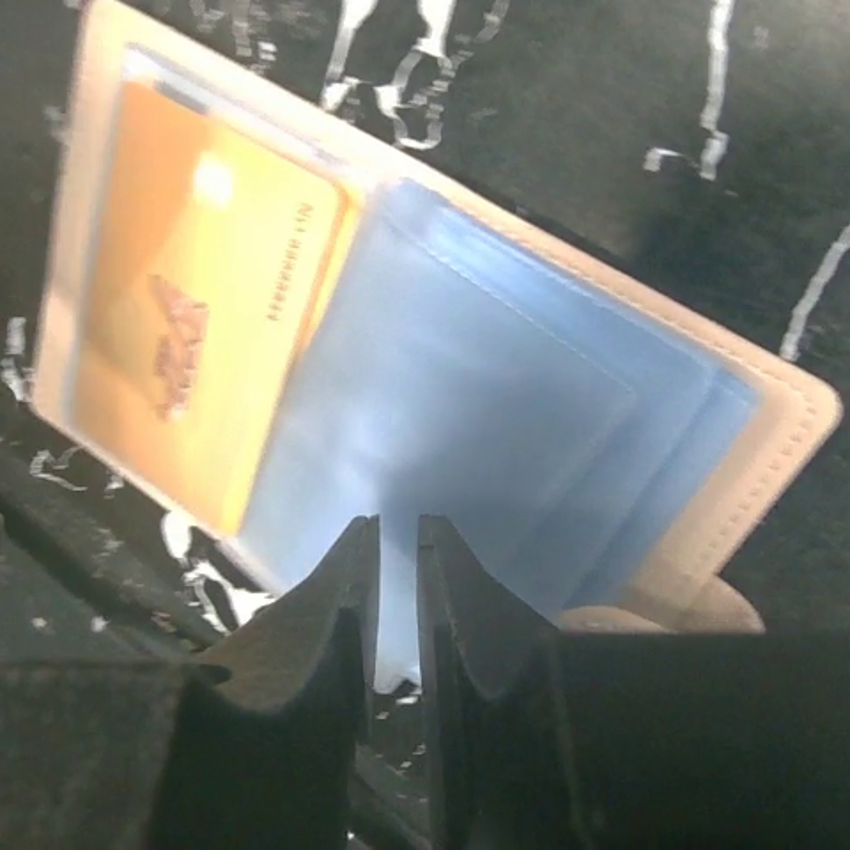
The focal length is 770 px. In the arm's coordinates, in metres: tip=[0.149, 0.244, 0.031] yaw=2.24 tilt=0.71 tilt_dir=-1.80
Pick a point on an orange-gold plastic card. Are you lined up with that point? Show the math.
Orange-gold plastic card: pixel (225, 220)
Where the gripper would land, going straight down: (387, 507)
Gap right in the image ≈ -0.036 m
Gap up in the image ≈ 0.056 m
Image right, in the arm's axes = (cos(yaw), sin(yaw)) = (cos(2.24), sin(2.24)) = (-0.620, 0.784)
Image up, in the arm's axes = (-sin(yaw), cos(yaw)) = (-0.784, -0.620)
Move = gap right × image right + gap up × image up = -0.036 × (-0.620, 0.784) + 0.056 × (-0.784, -0.620) = (-0.022, -0.063) m
New position = tip + move = (0.149, 0.244) + (-0.022, -0.063) = (0.127, 0.181) m
Length of the move = √((-0.022)² + (-0.063)²) = 0.067 m
Lined up (within 0.02 m)? 0.067 ≥ 0.02, so no
